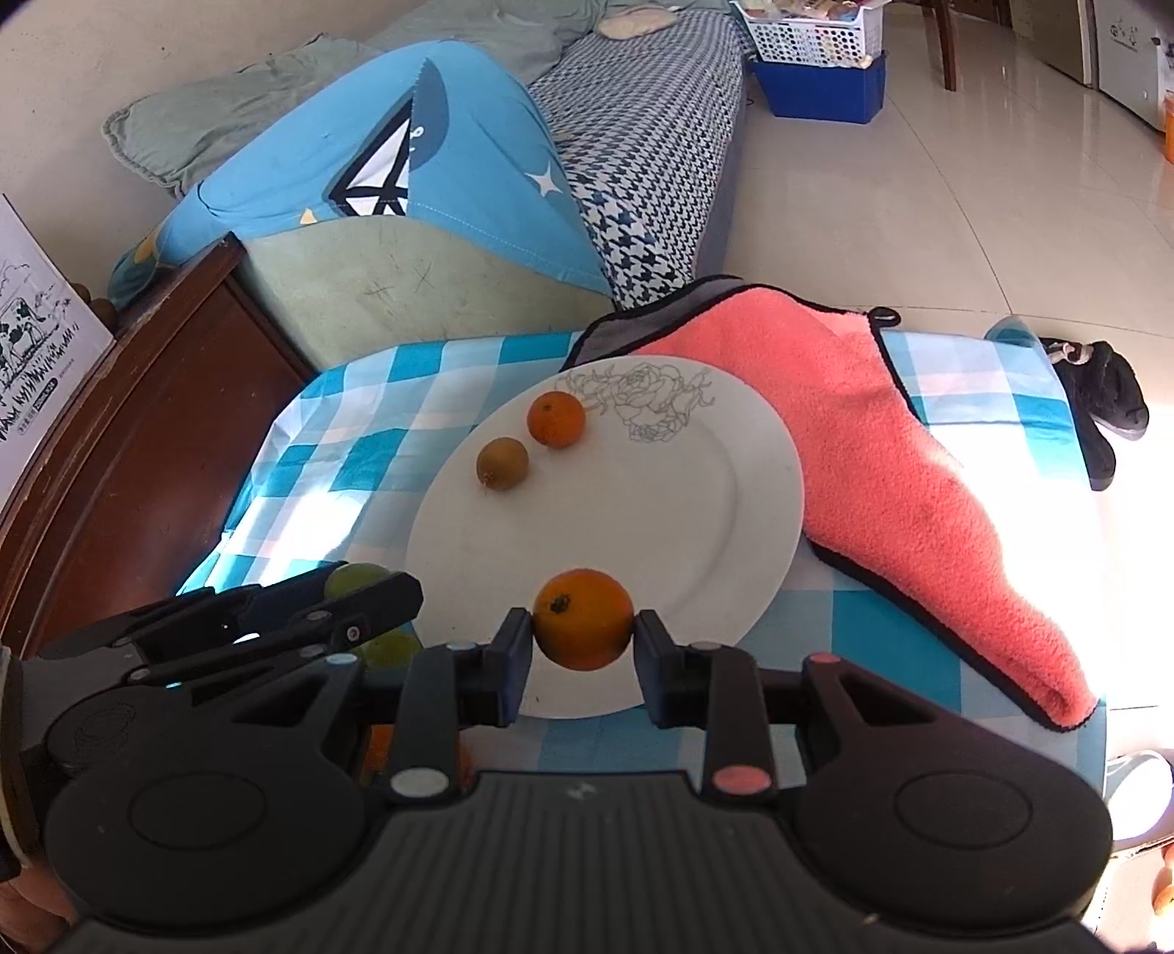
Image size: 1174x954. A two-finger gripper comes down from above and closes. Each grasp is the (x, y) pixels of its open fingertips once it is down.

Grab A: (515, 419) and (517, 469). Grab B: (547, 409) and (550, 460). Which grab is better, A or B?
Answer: B

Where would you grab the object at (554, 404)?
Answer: [[522, 409], [601, 456]]

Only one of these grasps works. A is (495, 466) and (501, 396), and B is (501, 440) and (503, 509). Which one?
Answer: B

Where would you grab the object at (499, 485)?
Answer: [[504, 434], [508, 514]]

